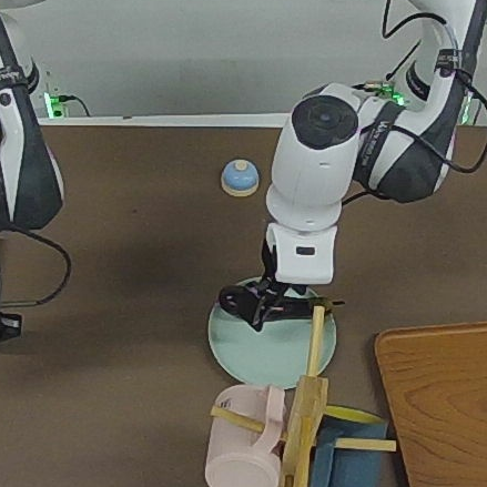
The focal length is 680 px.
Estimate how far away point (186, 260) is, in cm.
107.3
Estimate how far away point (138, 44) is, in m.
1.839
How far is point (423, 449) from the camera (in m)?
0.892
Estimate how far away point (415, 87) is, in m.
1.321
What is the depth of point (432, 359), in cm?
96.8
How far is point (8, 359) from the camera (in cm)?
96.6
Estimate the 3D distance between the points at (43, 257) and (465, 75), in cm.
66.5
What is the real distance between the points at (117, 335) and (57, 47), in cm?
112.0
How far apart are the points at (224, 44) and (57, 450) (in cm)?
128.9
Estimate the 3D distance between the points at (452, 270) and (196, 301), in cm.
40.2
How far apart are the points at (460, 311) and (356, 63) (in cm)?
110.2
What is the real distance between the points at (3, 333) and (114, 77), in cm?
120.4
